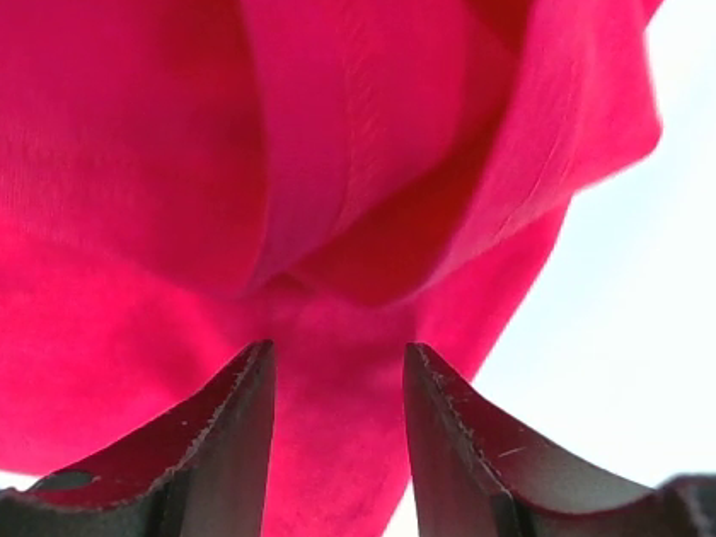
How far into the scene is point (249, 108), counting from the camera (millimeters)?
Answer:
About 115 mm
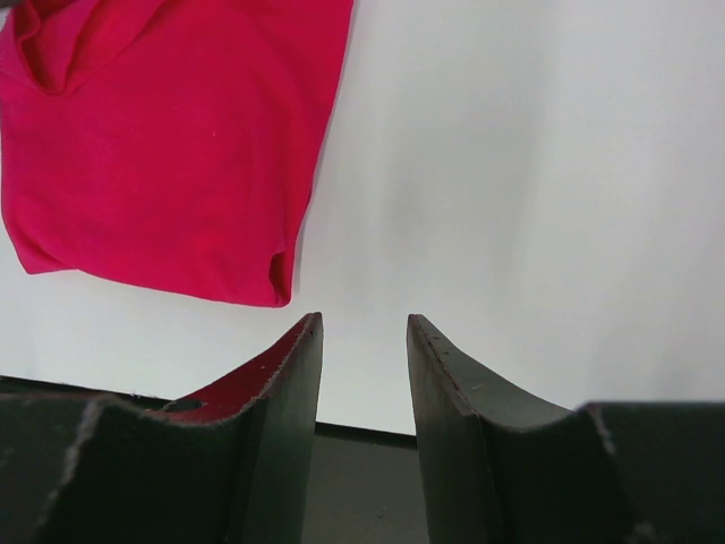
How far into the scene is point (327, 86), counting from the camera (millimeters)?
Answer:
About 287 mm
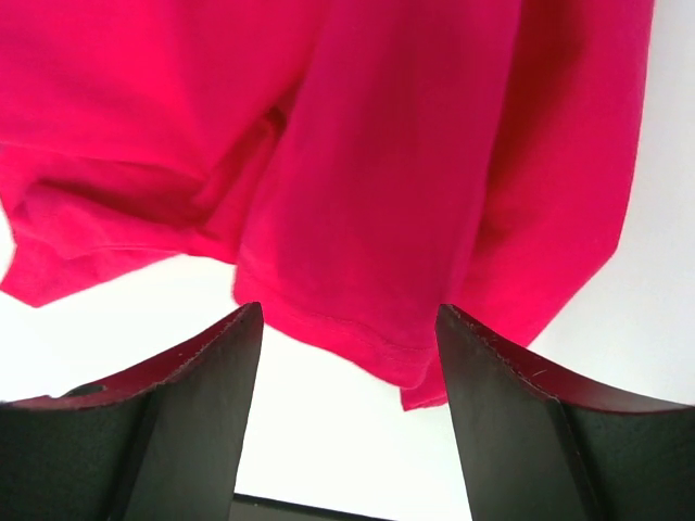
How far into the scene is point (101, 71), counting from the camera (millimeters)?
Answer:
About 222 mm
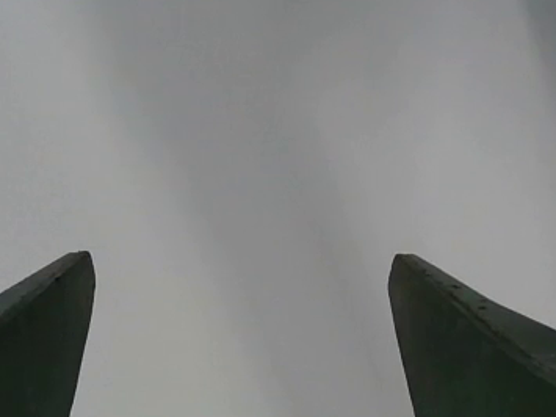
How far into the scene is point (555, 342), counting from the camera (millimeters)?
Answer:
About 93 mm
